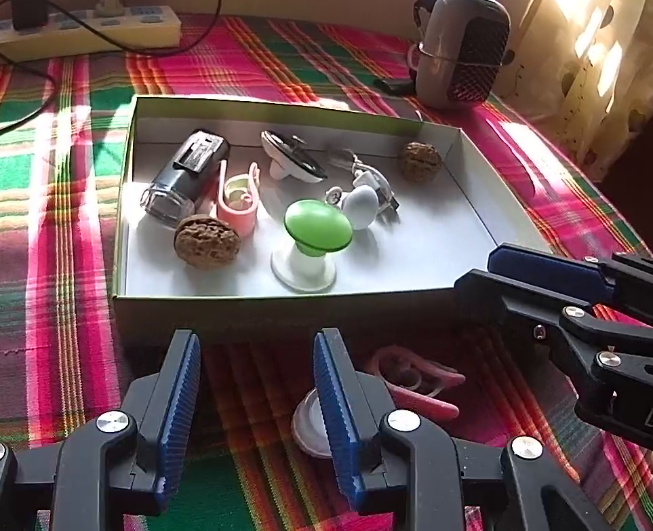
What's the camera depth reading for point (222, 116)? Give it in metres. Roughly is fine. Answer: 0.24 metres
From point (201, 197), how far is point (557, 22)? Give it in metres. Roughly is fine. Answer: 0.80 metres
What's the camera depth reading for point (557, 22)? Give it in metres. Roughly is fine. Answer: 0.63 metres
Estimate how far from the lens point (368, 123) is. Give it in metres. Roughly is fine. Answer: 0.28 metres
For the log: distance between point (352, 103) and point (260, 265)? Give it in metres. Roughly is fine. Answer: 0.23 metres
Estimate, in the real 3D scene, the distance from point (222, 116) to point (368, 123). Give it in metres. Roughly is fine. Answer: 0.10 metres
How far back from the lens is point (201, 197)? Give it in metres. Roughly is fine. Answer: 0.21 metres
